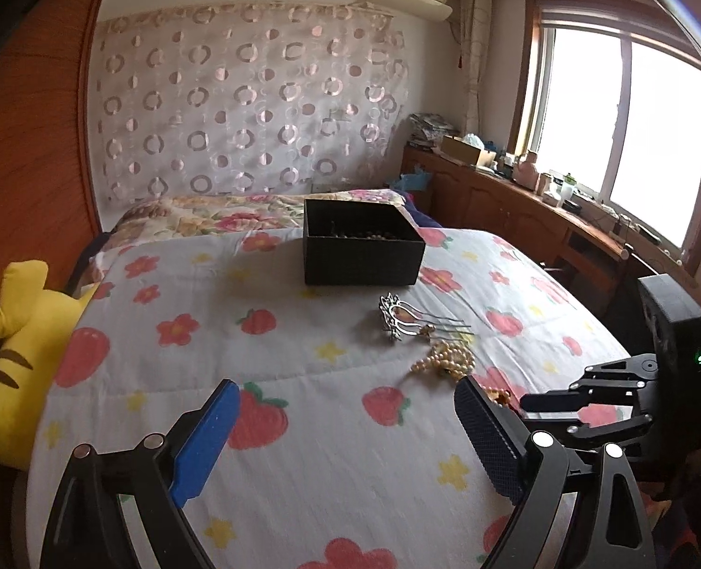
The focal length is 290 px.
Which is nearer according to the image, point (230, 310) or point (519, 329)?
point (230, 310)

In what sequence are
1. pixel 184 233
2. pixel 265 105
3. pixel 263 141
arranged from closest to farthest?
1. pixel 184 233
2. pixel 265 105
3. pixel 263 141

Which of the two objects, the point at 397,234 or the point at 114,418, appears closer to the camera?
the point at 114,418

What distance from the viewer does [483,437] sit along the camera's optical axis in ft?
0.250

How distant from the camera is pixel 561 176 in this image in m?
1.386

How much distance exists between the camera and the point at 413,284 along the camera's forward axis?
327 millimetres

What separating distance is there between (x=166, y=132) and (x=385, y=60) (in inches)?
64.28

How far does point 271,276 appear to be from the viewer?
313mm

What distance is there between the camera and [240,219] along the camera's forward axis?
1.099 metres

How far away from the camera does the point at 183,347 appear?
0.212 m

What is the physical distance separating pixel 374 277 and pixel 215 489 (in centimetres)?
25.0

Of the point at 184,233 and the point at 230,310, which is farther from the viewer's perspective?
the point at 184,233

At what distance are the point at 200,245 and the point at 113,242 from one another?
0.795m

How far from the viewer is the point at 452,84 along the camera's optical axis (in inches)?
73.87

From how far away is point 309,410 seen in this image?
7.22 inches

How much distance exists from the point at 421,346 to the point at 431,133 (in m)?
2.163

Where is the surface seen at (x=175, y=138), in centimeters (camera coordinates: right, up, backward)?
(-116.8, 100.5, -149.2)

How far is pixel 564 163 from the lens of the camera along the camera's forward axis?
1.421 meters

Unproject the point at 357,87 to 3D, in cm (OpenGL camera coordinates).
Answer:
(5.2, 144.3, -173.9)

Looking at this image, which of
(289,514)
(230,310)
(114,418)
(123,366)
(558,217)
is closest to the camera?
(289,514)

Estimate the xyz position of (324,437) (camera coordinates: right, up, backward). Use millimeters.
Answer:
(-17, -99, -167)

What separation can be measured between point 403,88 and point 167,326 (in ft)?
7.639

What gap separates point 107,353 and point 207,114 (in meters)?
1.921
